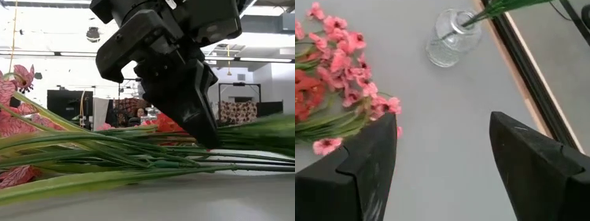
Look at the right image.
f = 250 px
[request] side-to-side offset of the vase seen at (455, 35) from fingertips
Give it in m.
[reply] right: 0.040 metres
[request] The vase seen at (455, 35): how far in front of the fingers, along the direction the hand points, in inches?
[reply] about 10.2 inches
